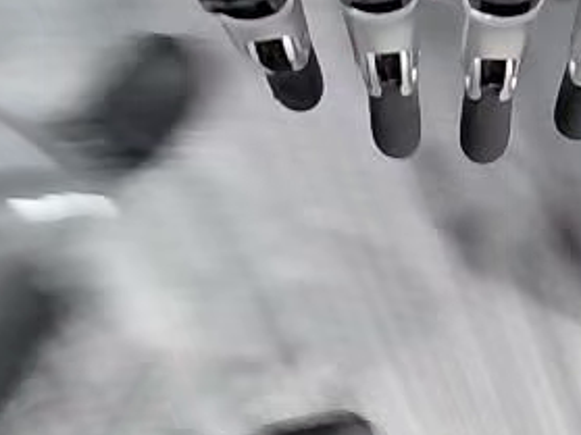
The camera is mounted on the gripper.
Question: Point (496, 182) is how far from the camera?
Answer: 55.1cm.

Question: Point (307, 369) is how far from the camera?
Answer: 56.8cm.

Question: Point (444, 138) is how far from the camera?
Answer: 54.2cm.

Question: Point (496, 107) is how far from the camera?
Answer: 17.0cm.

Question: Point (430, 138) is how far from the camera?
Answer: 54.2cm.

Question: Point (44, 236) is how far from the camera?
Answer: 48.7cm.

